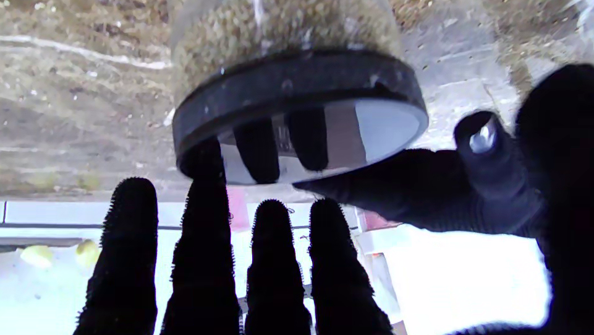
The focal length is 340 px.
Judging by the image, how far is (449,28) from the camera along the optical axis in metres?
0.214

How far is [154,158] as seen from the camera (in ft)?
1.177

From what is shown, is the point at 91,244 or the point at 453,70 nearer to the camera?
the point at 453,70

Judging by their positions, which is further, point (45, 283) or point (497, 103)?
point (45, 283)

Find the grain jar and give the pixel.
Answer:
(282, 10)

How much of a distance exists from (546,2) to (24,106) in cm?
34.4

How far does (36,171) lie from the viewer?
34.1 cm

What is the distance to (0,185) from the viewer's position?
366mm

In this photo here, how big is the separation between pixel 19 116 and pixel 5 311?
1.369 ft

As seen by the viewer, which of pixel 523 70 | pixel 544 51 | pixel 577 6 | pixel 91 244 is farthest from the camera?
pixel 91 244

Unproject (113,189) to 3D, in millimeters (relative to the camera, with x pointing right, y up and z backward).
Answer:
(-254, -31, -456)

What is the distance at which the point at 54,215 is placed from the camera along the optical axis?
1.838ft

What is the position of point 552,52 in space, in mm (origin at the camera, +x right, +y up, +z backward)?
(202, 91, -270)

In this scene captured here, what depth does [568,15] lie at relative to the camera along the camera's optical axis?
0.733 feet

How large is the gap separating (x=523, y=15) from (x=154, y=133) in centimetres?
29.1

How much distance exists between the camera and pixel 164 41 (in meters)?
0.181

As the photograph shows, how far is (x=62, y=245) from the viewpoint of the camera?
56.2 centimetres

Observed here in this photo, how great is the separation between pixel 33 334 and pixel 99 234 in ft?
0.577
